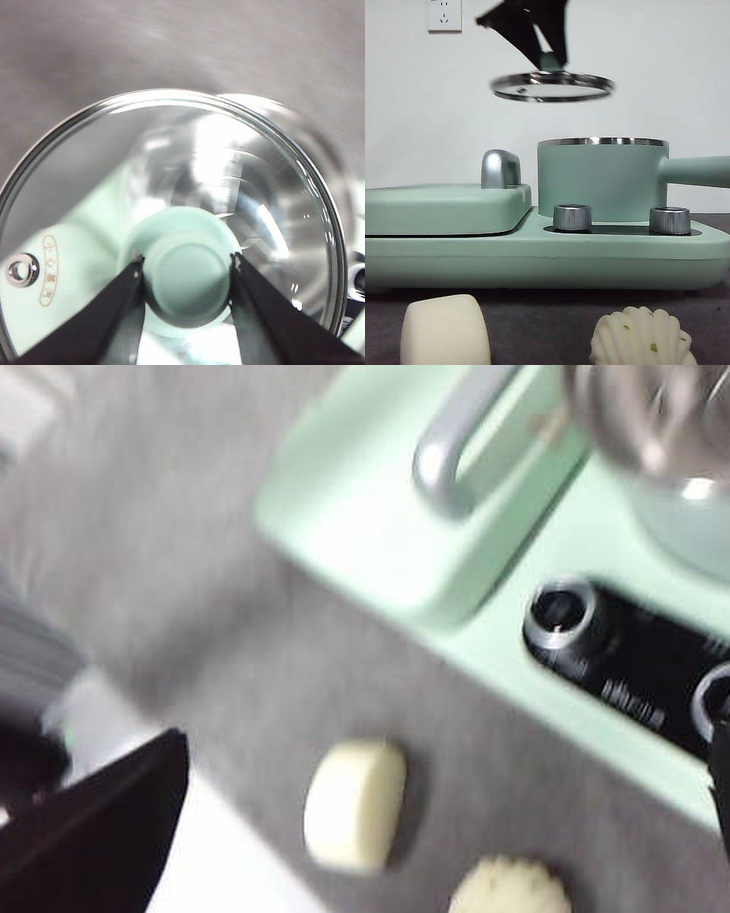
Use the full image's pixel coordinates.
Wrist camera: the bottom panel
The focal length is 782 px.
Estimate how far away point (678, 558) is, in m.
0.34
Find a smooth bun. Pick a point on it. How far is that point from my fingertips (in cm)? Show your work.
Where the fingertips would meet: at (454, 753), depth ~ 12.3 cm
Smooth bun: at (356, 803), depth ~ 38.9 cm
Forward = object depth - fingertip depth = 38.9 - 12.3 = 26.6 cm
Right of the fingertips ~ -4.6 cm
Down from the fingertips ~ 8.9 cm
Total distance = sqrt(forward**2 + right**2 + down**2) = sqrt(26.6**2 + (-4.6)**2 + 8.9**2) = 28.4 cm
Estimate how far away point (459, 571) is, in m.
0.37
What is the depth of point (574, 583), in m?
0.34
